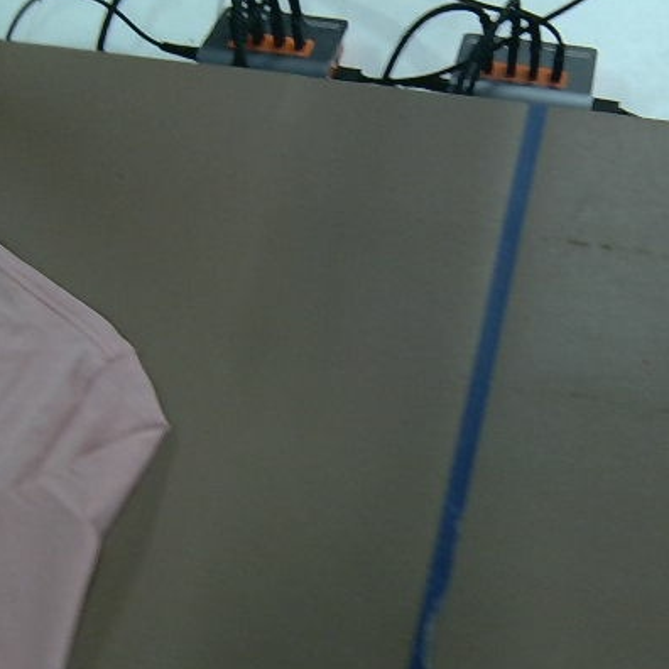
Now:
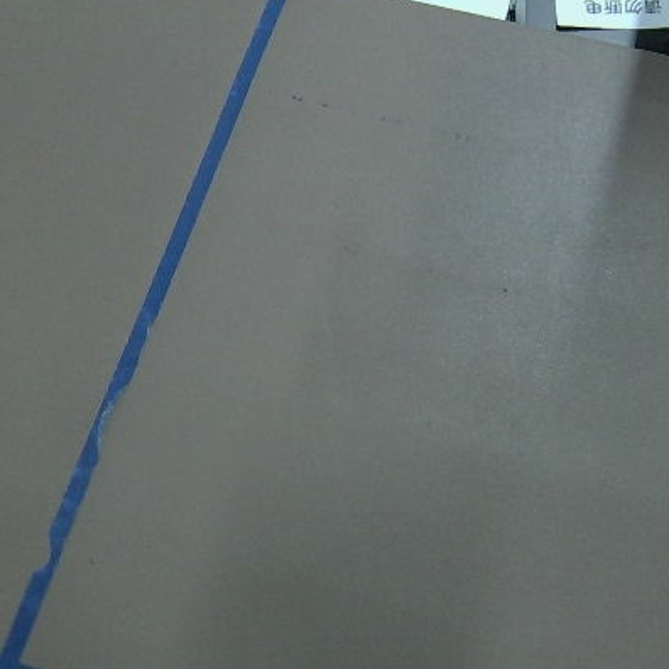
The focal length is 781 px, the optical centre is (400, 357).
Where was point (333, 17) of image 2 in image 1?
[595, 147]
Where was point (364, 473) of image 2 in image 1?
out of view
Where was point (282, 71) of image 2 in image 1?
[551, 213]
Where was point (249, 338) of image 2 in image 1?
[576, 526]
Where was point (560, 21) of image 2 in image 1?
out of view
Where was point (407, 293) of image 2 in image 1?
out of view
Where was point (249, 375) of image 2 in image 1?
[585, 570]
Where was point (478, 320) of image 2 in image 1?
out of view
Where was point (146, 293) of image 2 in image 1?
[447, 481]
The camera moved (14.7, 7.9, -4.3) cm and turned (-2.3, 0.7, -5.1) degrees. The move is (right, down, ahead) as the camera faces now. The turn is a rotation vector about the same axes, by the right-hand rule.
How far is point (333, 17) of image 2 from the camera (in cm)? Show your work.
Match in image 1: (595, 147)
Lens distortion: small
Corrected for the turn = (595, 147) rotated by (2.3, -0.7, 5.1) degrees = (606, 132)
Disparity in x = 606 - 333 = 273 px
Pixels from centre = 606 - 400 = 206 px
Depth = (focal length × move right - pixels from centre × move ahead) / disparity = (781 × 14.7 - 206 × (-4.3)) / 273 = (11480.7 - (-885.8)) / 273 = 12366.5 / 273 = 45.3 cm
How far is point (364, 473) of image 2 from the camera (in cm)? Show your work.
Match in image 1: out of view, so can't triangulate
Depth ≈ 38.2 cm
